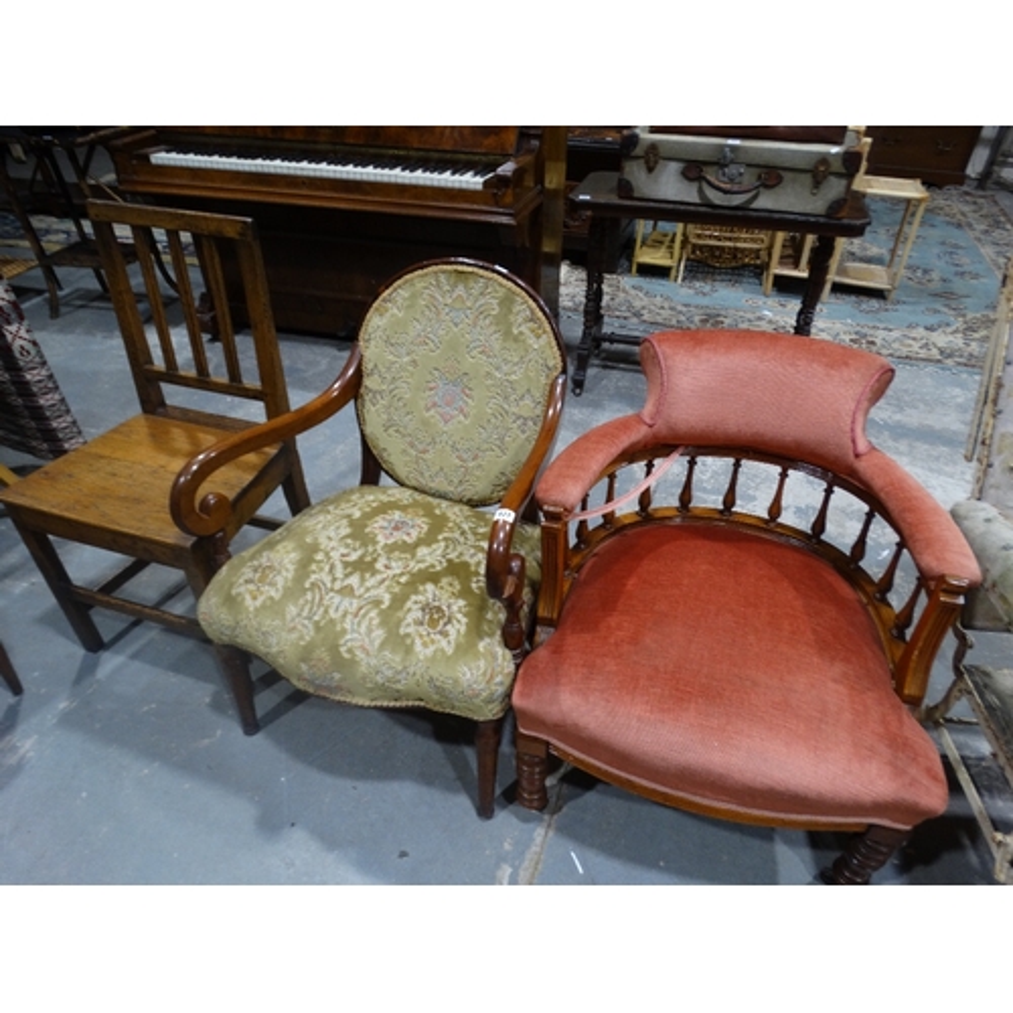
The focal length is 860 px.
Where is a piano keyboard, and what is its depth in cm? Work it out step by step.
Pixel: (337, 169)
Edge pixels: (150, 157), (487, 177)
Size in the image = √((487 - 150)² + (177 - 157)²) = 338 px
Physical size ≈ 103.5 cm
Depth = focal length · physical size / size in the image = 860 · 103.5 / 338 = 263.3 cm
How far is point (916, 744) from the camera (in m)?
1.424
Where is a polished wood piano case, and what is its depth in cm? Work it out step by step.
Pixel: (363, 203)
Edge pixels: (120, 187), (562, 215)
Size in the image = √((562 - 120)² + (215 - 187)²) = 443 px
Physical size ≈ 146.1 cm
Depth = focal length · physical size / size in the image = 860 · 146.1 / 443 = 283.6 cm
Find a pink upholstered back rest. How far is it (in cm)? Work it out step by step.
Pixel: (762, 394)
Edge pixels: (647, 377), (874, 404)
Size in the image = √((874 - 647)² + (404 - 377)²) = 229 px
Physical size ≈ 45.3 cm
Depth = focal length · physical size / size in the image = 860 · 45.3 / 229 = 170.1 cm
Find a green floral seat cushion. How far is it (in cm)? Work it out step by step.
Pixel: (377, 604)
Edge pixels: (207, 588), (527, 604)
Size in the image = √((527 - 207)² + (604 - 588)²) = 320 px
Physical size ≈ 60.4 cm
Depth = focal length · physical size / size in the image = 860 · 60.4 / 320 = 162.3 cm
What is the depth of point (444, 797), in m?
1.825
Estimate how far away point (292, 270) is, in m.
3.302
